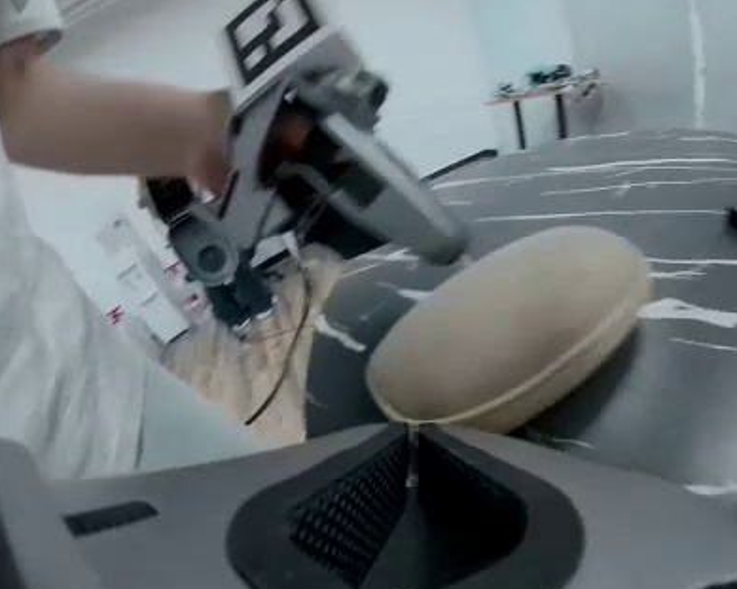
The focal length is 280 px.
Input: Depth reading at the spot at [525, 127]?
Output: About 2.34 m from the camera.
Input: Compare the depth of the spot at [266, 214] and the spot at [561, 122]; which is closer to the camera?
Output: That would be the spot at [266, 214].
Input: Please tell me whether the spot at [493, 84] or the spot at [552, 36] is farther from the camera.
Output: Farther: the spot at [493, 84]
